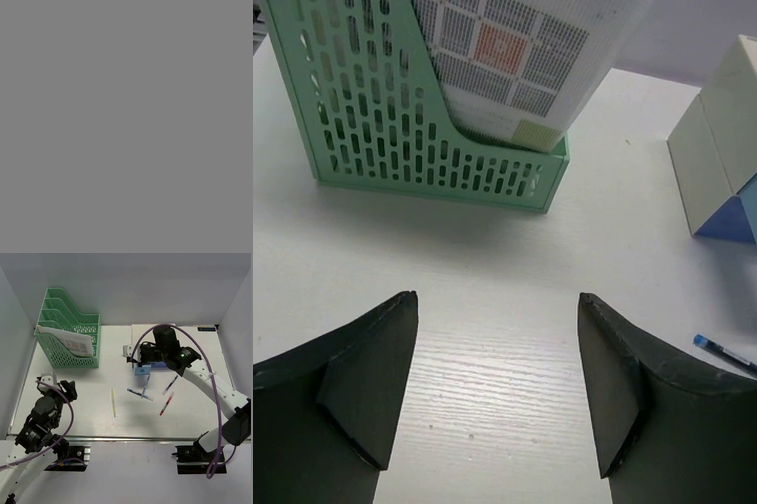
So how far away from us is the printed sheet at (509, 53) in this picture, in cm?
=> 30
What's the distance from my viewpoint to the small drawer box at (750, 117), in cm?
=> 42
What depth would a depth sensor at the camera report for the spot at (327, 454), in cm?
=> 8
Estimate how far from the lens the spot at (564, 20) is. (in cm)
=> 27
